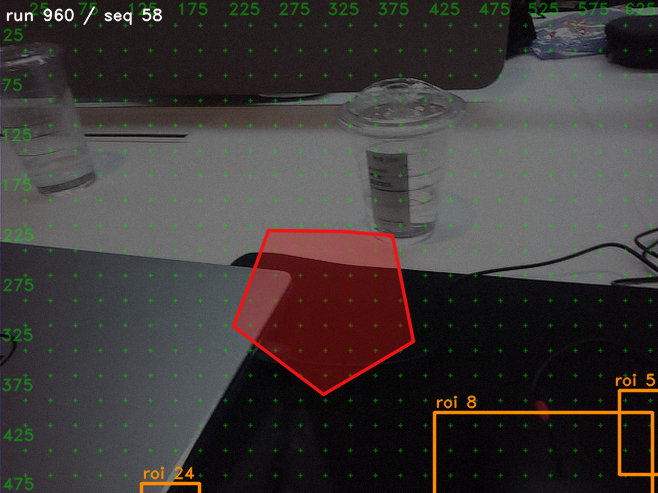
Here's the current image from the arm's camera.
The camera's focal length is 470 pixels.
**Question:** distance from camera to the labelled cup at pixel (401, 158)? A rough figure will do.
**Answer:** 34 centimeters

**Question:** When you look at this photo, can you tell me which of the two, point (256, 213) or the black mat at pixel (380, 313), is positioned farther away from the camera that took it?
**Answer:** Point (256, 213)

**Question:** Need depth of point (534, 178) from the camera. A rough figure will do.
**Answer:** 47 centimeters

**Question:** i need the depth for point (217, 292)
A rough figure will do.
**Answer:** 31 centimeters

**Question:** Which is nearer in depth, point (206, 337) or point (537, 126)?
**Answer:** Point (206, 337)

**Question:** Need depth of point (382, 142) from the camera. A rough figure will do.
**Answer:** 33 centimeters

